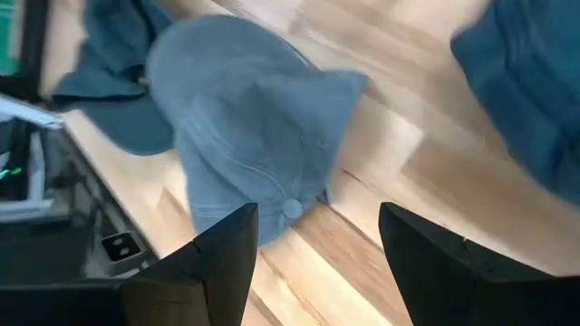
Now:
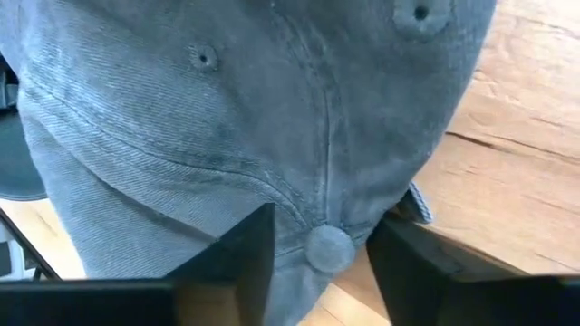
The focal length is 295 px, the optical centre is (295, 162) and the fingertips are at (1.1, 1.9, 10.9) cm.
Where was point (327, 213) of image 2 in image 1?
[294, 193]
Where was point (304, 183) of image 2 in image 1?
[287, 180]
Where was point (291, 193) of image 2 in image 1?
[281, 183]
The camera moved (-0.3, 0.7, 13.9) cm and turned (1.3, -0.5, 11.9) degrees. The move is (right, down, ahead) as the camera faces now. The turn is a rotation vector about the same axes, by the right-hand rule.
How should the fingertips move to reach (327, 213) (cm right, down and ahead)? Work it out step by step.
Same point in image 1: (294, 193)
Lens distortion: small, but there's too little parallax to triangulate reliably
Estimated depth ≈ 9.4 cm
Right of the camera = (x − centre x) × depth / focal length = (327 − 295) × 9.4 / 295 = 1.0 cm
Down from the camera = (y − centre y) × depth / focal length = (213 − 162) × 9.4 / 295 = 1.6 cm
Offset = (right, down, depth) − fingertips = (1.0, 1.6, 9.4) − (1.1, 1.9, 10.9) = (-0.1, -0.3, -1.5) cm
Would closing now pinch that exact spot? yes
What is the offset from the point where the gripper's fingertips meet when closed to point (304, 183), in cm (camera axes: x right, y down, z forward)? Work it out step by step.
Same point in image 1: (287, 180)
Lens distortion: small, but there's too little parallax to triangulate reliably
Estimated depth ≈ 9.4 cm
Right of the camera = (x − centre x) × depth / focal length = (304 − 295) × 9.4 / 295 = 0.3 cm
Down from the camera = (y − centre y) × depth / focal length = (183 − 162) × 9.4 / 295 = 0.7 cm
Offset = (right, down, depth) − fingertips = (0.3, 0.7, 9.4) − (1.1, 1.9, 10.9) = (-0.8, -1.2, -1.5) cm
Would closing now pinch that exact spot? maybe
